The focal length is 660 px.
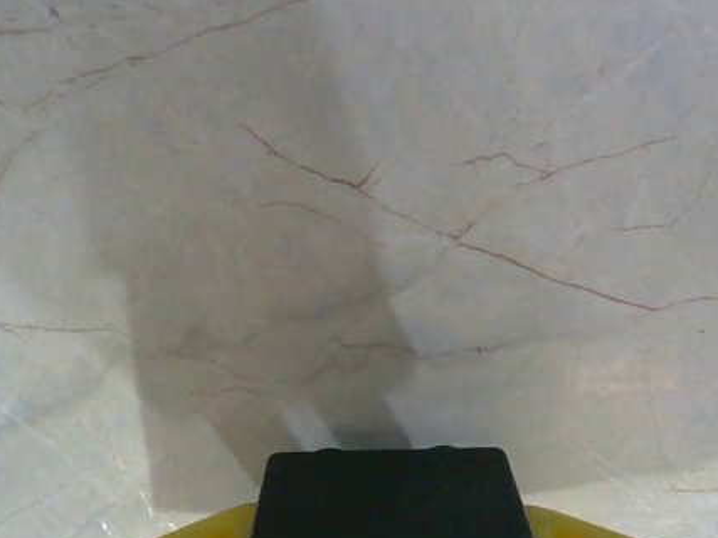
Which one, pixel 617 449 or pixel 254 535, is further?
pixel 617 449

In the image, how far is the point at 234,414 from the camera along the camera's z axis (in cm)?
9.5

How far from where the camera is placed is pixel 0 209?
8.5 cm

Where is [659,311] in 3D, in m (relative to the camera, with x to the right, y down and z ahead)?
(0.042, 0.006, 0.091)

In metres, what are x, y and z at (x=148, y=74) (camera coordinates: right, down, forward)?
(-0.025, -0.023, 0.081)

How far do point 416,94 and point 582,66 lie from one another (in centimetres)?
2.1

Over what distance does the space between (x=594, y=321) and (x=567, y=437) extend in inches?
0.75

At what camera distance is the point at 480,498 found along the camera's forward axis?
0.253 ft

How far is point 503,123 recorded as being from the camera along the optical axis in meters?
0.083

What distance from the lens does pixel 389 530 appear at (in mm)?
72

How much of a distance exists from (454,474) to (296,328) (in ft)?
0.094

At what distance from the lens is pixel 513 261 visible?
89mm

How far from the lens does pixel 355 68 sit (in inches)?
3.18

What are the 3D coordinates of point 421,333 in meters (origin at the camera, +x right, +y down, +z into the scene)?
(0.009, 0.009, 0.091)

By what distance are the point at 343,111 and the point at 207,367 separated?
40 millimetres

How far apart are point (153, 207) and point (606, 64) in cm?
5.9

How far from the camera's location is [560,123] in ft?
0.273

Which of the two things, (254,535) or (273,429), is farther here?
(273,429)

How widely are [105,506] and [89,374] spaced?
22 mm

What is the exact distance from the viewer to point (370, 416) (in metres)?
0.095
